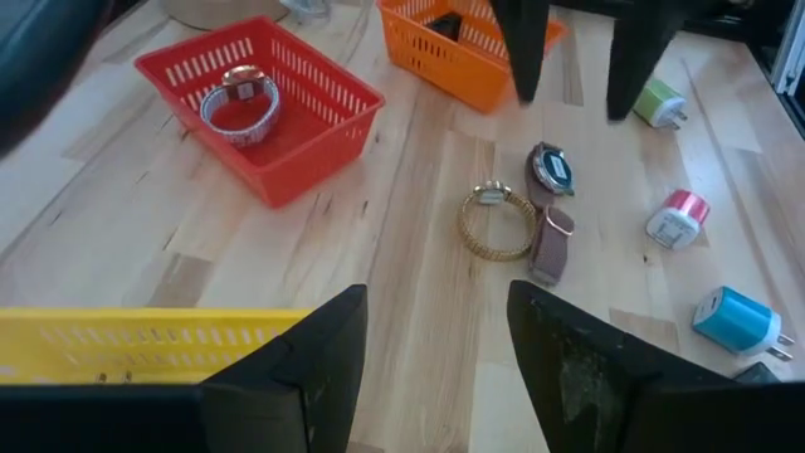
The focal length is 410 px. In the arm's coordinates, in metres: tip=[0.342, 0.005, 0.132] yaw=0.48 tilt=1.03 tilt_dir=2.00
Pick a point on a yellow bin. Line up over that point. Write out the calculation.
Yellow bin: at (116, 345)
Where the gripper would land: (402, 431)
Offset right in the picture ≈ -0.144 m
Offset up in the picture ≈ 0.027 m
Picture right, in the arm's axes = (cos(yaw), sin(yaw)) = (cos(0.48), sin(0.48)) = (0.887, 0.462)
Picture up, in the arm's axes = (-sin(yaw), cos(yaw)) = (-0.462, 0.887)
Move = offset right · picture right + offset up · picture up = -0.144 · (0.887, 0.462) + 0.027 · (-0.462, 0.887) = (-0.140, -0.043) m
Goal = tip + move = (0.342, 0.005) + (-0.140, -0.043) = (0.202, -0.038) m
Distance to move = √((-0.140)² + (-0.043)²) = 0.146 m
Lined up already (within 0.02 m)? 0.146 ≥ 0.02, so no
